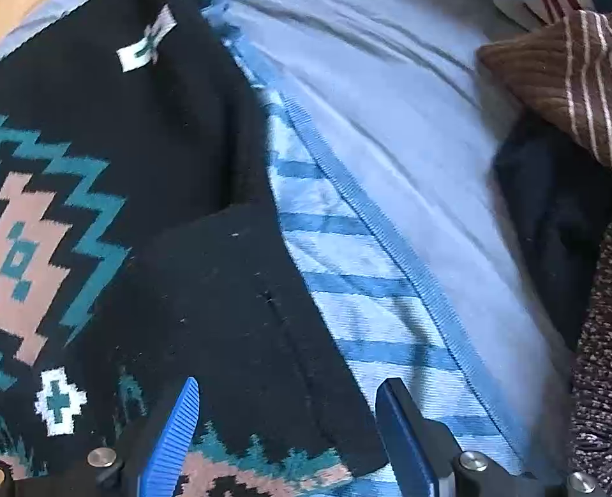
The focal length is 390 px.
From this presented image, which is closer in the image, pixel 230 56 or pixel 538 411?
pixel 538 411

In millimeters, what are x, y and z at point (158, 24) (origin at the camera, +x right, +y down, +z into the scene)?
(-125, -199, 288)

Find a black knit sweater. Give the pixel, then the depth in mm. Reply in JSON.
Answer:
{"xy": [76, 217], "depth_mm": 260}

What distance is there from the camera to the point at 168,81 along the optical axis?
27.3cm

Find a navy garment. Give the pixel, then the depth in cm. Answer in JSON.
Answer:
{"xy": [554, 230], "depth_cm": 20.3}

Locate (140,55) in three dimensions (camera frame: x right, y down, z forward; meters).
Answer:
(-0.137, -0.167, 0.285)

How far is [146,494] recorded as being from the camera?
0.202ft

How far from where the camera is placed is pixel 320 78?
274 millimetres

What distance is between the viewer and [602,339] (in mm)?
164

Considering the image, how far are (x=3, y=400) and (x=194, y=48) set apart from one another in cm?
32.2

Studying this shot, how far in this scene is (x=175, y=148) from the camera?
0.855 feet

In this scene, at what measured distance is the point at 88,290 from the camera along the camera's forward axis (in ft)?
0.795

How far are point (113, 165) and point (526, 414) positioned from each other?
32.2cm

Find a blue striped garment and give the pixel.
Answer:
(376, 294)

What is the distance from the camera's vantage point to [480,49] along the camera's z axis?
0.856 ft

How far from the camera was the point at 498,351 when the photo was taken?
20.3 centimetres

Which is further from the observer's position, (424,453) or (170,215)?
(170,215)

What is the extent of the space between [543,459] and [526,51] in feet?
0.851

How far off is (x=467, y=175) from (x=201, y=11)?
0.265 meters

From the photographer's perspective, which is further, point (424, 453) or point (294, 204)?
point (294, 204)

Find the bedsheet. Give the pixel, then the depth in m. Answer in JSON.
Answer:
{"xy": [376, 26], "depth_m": 0.285}
